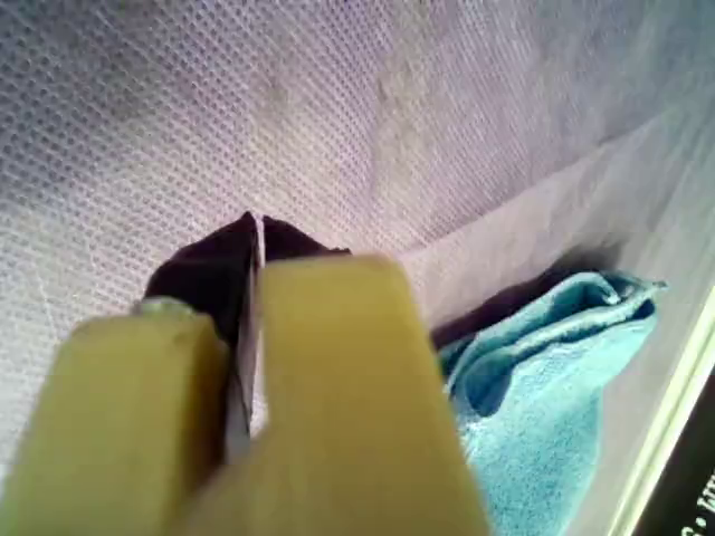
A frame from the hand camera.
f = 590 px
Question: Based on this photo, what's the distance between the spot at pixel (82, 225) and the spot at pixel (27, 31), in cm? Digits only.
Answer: 2.9

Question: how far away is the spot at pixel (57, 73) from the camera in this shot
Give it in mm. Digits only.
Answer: 81

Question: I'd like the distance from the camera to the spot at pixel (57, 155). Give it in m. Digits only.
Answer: 0.086

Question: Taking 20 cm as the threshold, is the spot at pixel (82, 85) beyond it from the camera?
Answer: no

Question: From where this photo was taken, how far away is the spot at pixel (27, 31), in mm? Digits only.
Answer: 77

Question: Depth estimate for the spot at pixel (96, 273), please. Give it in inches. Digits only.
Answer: 3.8

